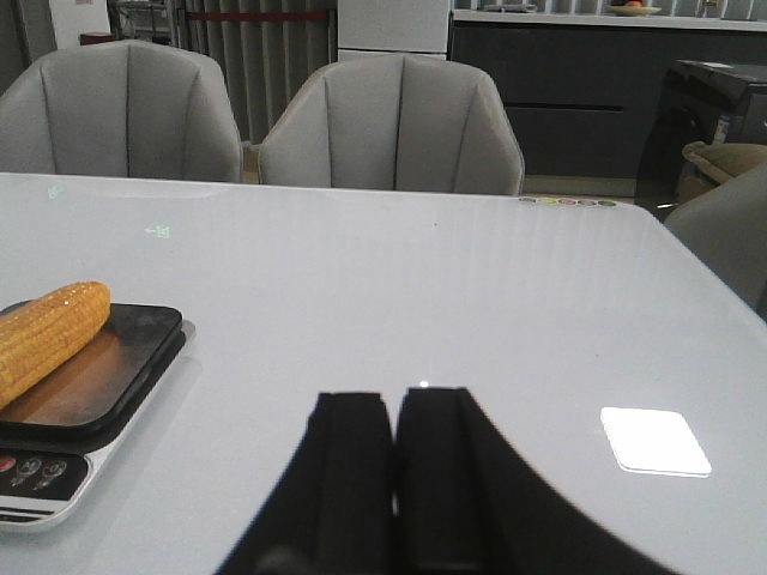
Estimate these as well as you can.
For the scale near (x=62, y=430) versus the corn in the camera frame, the vertical direction is down.
To line up with the corn, the gripper should sidestep left.
To avoid the scale near (x=62, y=430), the gripper should sidestep right.
